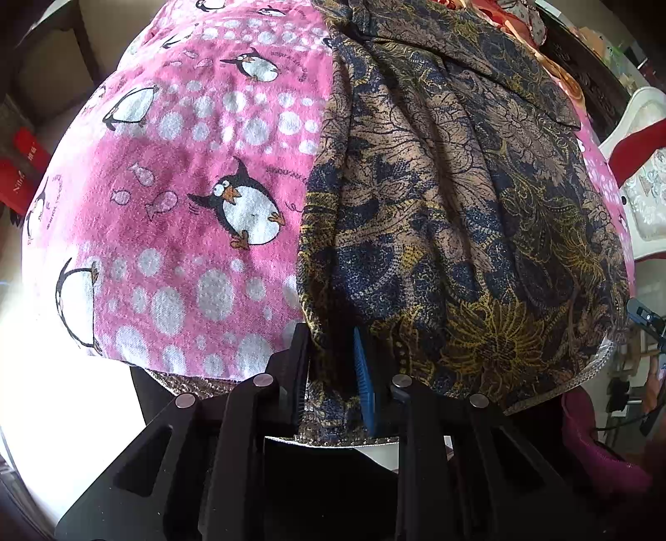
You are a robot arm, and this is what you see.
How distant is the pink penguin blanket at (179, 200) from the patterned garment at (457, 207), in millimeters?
Best guess: 179 mm.
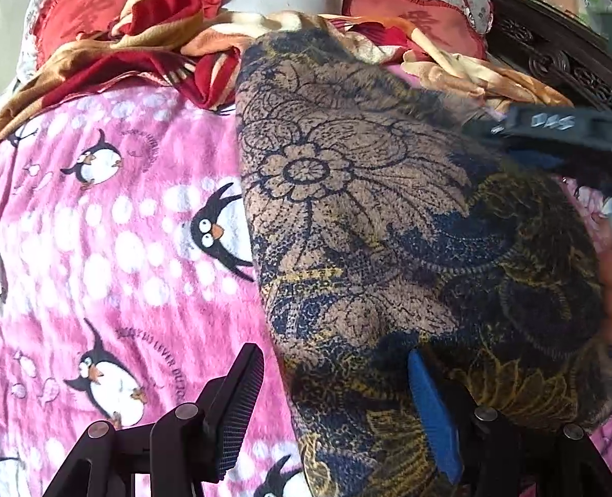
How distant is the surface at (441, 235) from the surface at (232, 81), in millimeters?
Best guess: 192 mm.
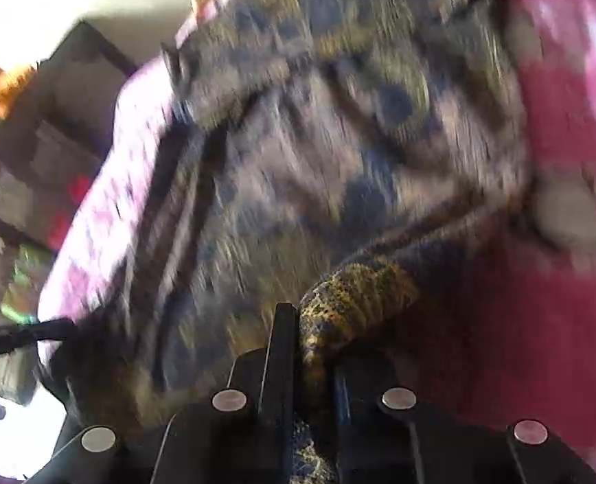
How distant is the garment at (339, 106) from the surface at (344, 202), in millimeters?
Best guess: 93 mm.
